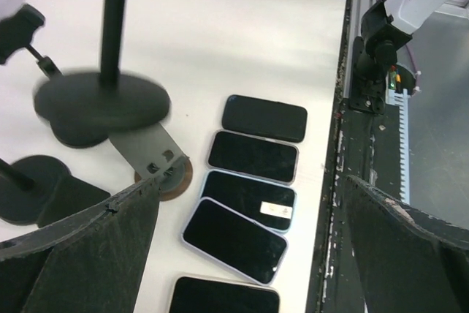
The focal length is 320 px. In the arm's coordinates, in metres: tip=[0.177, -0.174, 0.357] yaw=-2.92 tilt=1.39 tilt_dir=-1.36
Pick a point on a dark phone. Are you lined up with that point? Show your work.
Dark phone: pixel (204, 299)
Spot straight below the gripper: (245, 273)
Offset right in the image ≈ -0.055 m
Offset up in the image ≈ -0.034 m
Image right, in the arm's axes = (cos(yaw), sin(yaw)) = (cos(-2.92), sin(-2.92)) = (-0.976, -0.220)
Image up, in the arm's axes = (-sin(yaw), cos(yaw)) = (0.220, -0.976)
Move = offset right × image right + offset up × image up = -0.055 × (-0.976, -0.220) + (-0.034) × (0.220, -0.976) = (0.046, 0.045) m
New position = tip + move = (0.177, -0.174) + (0.046, 0.045) = (0.223, -0.129) m
Length of the move = √(0.046² + 0.045²) = 0.064 m
Lined up (within 0.02 m)? 0.064 ≥ 0.02, so no
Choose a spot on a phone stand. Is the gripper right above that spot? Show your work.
Phone stand: pixel (17, 27)
Spot straight below the gripper: (245, 273)
Offset right in the image ≈ -0.273 m
Offset up in the image ≈ 0.248 m
Image right, in the arm's axes = (cos(yaw), sin(yaw)) = (cos(-2.92), sin(-2.92)) = (-0.976, -0.220)
Image up, in the arm's axes = (-sin(yaw), cos(yaw)) = (0.220, -0.976)
Move = offset right × image right + offset up × image up = -0.273 × (-0.976, -0.220) + 0.248 × (0.220, -0.976) = (0.321, -0.182) m
New position = tip + move = (0.177, -0.174) + (0.321, -0.182) = (0.498, -0.356) m
Length of the move = √(0.321² + (-0.182)²) = 0.369 m
Lined up (within 0.02 m)? 0.369 ≥ 0.02, so no
